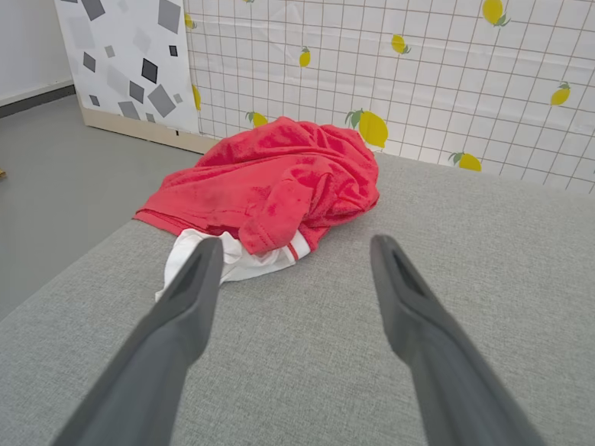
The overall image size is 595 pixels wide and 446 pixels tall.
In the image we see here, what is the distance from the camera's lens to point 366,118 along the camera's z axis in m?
1.000

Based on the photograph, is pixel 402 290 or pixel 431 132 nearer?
pixel 402 290

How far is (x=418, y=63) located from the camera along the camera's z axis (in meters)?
0.882

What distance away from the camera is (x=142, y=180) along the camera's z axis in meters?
1.177

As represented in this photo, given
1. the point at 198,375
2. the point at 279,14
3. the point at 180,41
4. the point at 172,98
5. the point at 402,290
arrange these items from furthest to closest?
the point at 172,98 > the point at 180,41 > the point at 279,14 > the point at 198,375 > the point at 402,290

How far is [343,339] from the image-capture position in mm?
247

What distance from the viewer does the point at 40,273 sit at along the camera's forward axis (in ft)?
2.765

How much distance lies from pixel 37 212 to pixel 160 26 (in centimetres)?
65.4

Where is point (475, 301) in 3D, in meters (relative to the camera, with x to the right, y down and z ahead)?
(0.130, 0.057, 0.276)

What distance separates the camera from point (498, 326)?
0.846 ft

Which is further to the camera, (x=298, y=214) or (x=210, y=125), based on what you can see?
(x=210, y=125)

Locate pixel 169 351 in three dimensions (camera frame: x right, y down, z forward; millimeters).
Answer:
(-25, 25, 72)

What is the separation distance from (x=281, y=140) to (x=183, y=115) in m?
0.957

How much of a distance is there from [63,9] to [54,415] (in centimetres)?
140.6

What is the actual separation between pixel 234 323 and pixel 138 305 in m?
0.079

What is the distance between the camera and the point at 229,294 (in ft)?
0.919

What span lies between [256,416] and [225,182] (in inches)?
8.13

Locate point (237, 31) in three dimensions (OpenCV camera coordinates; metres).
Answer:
(-0.162, -0.525, 1.003)

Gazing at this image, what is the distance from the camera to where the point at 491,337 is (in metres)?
0.249

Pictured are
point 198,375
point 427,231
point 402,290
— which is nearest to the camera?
point 402,290

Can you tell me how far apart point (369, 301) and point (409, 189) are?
179mm

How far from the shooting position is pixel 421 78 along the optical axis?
89.6 centimetres

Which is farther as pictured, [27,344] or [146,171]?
[146,171]
